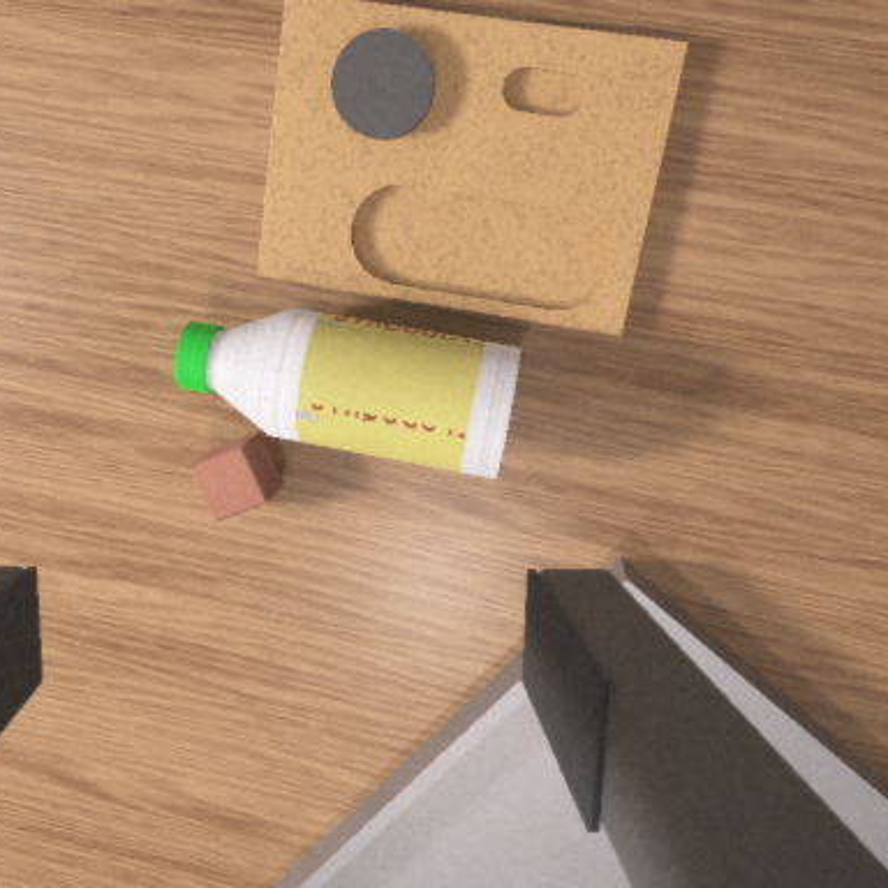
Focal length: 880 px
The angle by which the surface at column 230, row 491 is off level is 0 deg.
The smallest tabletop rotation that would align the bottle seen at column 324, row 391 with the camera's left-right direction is 10 deg.
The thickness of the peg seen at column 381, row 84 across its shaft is 41 mm.
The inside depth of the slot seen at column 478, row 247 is 6 mm.
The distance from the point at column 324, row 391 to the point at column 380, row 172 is 97 mm.
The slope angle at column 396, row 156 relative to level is 0 deg.
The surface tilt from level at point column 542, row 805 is 0 deg.
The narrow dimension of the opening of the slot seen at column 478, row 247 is 42 mm.
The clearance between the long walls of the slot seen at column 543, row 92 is 16 mm.
